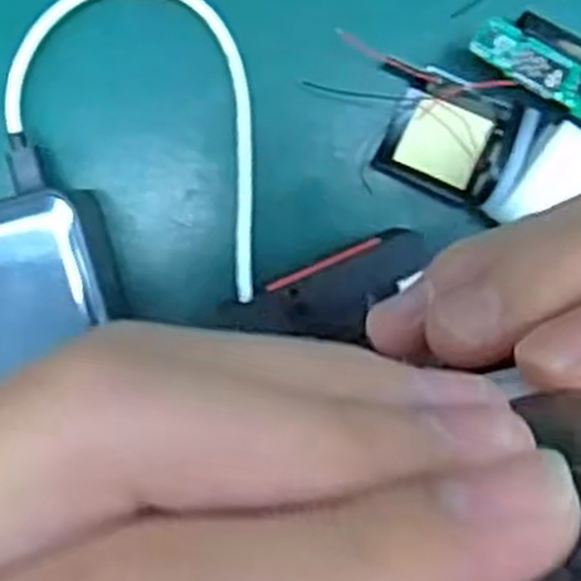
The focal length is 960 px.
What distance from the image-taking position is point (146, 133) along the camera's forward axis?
32.2cm

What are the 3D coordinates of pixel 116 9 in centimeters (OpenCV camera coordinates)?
(-5.7, -9.3, 30.9)

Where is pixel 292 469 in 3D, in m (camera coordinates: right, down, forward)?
(0.000, 0.019, 0.105)

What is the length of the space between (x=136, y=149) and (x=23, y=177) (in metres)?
0.040

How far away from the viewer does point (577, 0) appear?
328 millimetres

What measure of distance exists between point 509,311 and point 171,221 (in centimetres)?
18.7

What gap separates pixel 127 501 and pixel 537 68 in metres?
0.233

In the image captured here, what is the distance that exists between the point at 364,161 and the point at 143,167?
0.244ft

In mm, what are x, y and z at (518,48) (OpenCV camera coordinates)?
(67, -73, 298)

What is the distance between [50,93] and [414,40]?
0.123 m

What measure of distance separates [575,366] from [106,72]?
0.212 meters

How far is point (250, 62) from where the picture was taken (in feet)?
1.080

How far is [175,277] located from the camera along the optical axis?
332mm

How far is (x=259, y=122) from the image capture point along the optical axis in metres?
0.330

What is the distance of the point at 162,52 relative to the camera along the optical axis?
31.7cm

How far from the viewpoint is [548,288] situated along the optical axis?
0.159 m

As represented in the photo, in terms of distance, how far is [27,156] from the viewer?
30.7 centimetres

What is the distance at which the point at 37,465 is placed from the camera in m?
0.100
